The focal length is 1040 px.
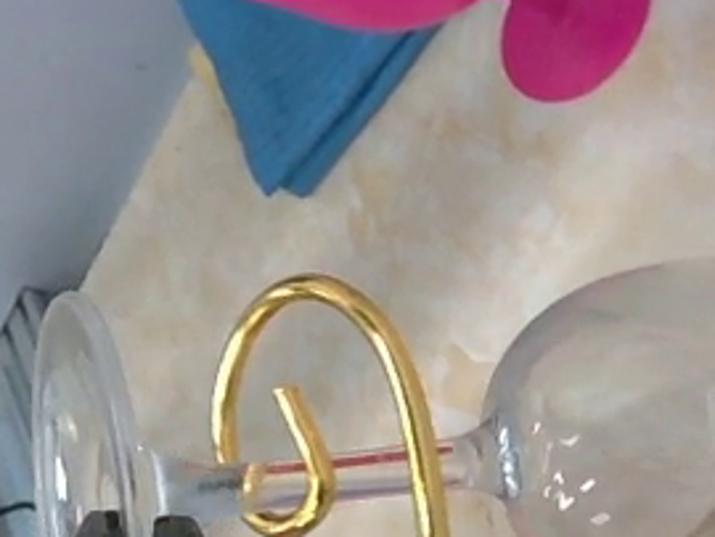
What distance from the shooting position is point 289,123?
57.5 cm

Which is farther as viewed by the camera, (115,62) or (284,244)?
(115,62)

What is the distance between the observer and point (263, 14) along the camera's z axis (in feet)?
2.029

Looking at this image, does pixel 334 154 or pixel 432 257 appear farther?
pixel 334 154

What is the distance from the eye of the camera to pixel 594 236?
46.0cm

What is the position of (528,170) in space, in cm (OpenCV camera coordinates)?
(7.4, -4.3, 49.0)

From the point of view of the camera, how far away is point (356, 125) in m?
0.567

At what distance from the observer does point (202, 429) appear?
0.630 metres

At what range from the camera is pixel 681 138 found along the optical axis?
0.440m

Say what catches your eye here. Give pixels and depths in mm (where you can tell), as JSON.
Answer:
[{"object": "gold scroll hook", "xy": [316, 390]}, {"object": "blue cloth", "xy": [364, 72], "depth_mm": 548}]

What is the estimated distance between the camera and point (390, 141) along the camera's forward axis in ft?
1.829

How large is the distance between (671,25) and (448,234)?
131 millimetres

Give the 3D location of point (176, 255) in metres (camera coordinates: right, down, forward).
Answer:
(-0.120, -0.009, 0.683)

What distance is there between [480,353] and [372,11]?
0.556 feet

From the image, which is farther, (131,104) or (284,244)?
(131,104)

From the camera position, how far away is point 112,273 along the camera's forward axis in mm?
737

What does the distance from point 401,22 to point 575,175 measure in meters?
0.111

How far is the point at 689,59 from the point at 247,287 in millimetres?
278
